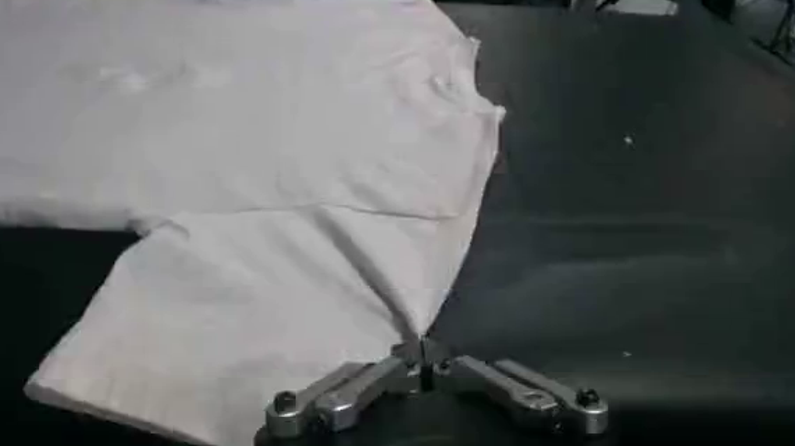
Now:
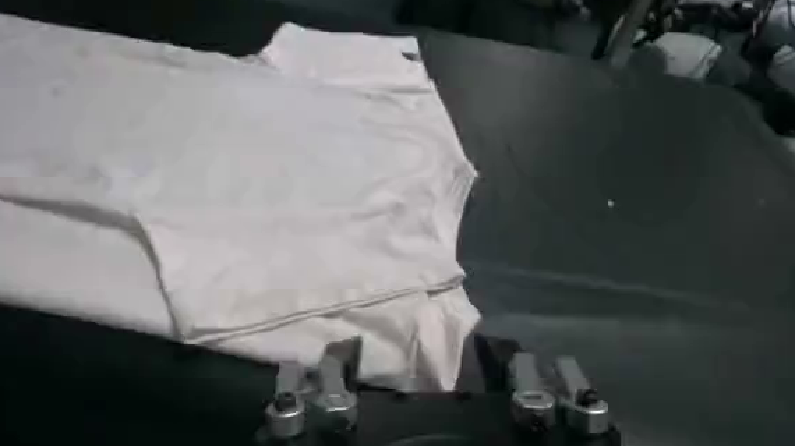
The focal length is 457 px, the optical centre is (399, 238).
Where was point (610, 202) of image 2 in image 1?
[627, 139]
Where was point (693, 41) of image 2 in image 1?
[651, 0]
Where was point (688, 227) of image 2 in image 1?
[711, 154]
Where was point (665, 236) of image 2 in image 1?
[691, 165]
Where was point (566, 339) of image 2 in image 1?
[619, 281]
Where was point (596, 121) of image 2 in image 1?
[589, 65]
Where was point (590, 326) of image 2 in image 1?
[640, 265]
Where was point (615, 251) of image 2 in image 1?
[644, 186]
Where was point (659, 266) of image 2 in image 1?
[693, 196]
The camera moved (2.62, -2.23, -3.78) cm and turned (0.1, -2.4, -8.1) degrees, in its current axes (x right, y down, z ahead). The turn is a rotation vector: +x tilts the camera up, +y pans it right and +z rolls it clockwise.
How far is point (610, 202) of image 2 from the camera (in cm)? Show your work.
In image 1: (627, 139)
Lens distortion: small
Corrected for the turn = (627, 139) rotated by (-0.1, 2.4, 8.1) degrees = (663, 173)
Parallax in x = 663 - 610 = 53 px
Pixels from centre = 663 - 399 = 264 px
Depth = (focal length · move right - pixels from centre · move ahead) / parallax = (457 · 2.62 - 264 · (-3.78)) / 53 = (1197.34 - (-997.92)) / 53 = 2195.26 / 53 = 41.4 cm
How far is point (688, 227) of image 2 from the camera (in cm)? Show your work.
In image 1: (711, 154)
Lens distortion: small
Corrected for the turn = (711, 154) rotated by (-0.1, 2.4, 8.1) degrees = (749, 200)
Parallax in x = 749 - 688 = 61 px
Pixels from centre = 749 - 399 = 350 px
Depth = (focal length · move right - pixels from centre · move ahead) / parallax = (457 · 2.62 - 350 · (-3.78)) / 61 = (1197.34 - (-1323)) / 61 = 2520.34 / 61 = 41.3 cm
